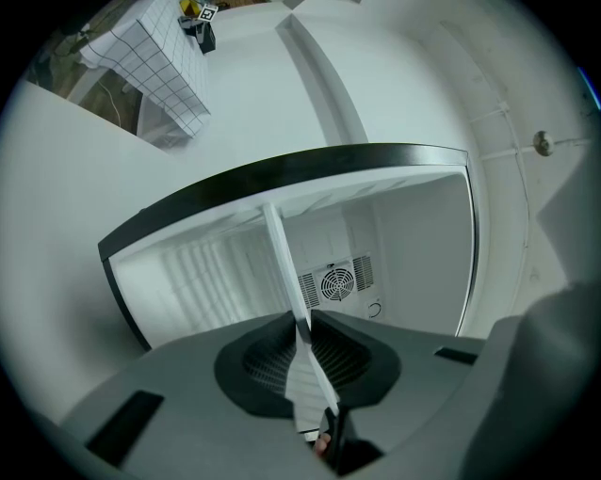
[INFO] greater camera distance (the spot at <354, 226>, the spot at <218, 218>): The spot at <354, 226>
[INFO] the fan grille at <335, 281> depth (from camera): 327 millimeters
[INFO] measured depth of the spot at <244, 270>: 287 millimeters
[INFO] range the spot at <260, 278> to the fan grille at <335, 281>: 174 millimeters
[INFO] sensor-to-spot at <381, 251> distance: 330 millimeters
